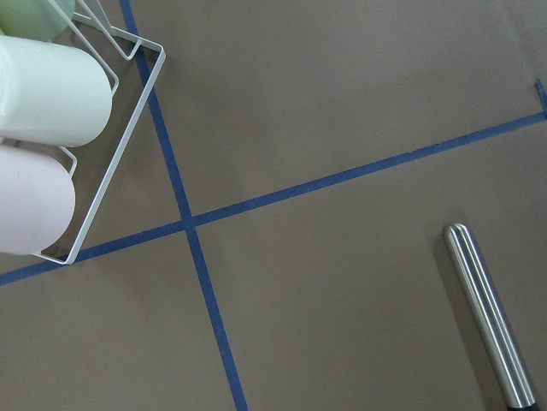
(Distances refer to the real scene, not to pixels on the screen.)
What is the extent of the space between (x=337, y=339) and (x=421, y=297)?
0.092 metres

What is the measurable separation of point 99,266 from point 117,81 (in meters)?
0.179

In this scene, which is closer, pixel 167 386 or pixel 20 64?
pixel 20 64

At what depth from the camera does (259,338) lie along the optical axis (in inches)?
14.49

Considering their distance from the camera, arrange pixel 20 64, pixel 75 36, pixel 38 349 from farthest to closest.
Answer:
pixel 75 36 → pixel 38 349 → pixel 20 64

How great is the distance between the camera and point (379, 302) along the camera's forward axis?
1.252ft

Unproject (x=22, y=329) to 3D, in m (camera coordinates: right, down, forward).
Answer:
(-0.224, 0.108, 0.352)

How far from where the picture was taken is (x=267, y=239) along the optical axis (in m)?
0.382

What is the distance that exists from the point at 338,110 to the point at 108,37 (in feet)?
0.770

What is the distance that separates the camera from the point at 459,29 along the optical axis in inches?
17.07

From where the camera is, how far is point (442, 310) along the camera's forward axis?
38.5 cm

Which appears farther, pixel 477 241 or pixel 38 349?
pixel 477 241

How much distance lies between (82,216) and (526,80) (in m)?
0.479

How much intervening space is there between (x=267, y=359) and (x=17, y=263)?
244 mm

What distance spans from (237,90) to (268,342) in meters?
0.248

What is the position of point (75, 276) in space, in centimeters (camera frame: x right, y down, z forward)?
(-18.1, 6.3, 36.3)

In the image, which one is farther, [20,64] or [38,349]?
[38,349]

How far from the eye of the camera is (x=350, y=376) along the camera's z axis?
0.369 m

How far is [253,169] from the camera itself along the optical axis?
15.43 inches

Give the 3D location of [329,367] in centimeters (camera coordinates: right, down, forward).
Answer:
(5.1, 14.8, 36.9)

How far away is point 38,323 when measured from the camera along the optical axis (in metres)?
0.354

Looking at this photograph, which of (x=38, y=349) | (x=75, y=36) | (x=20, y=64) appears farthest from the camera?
(x=75, y=36)

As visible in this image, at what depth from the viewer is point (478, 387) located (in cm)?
37.6
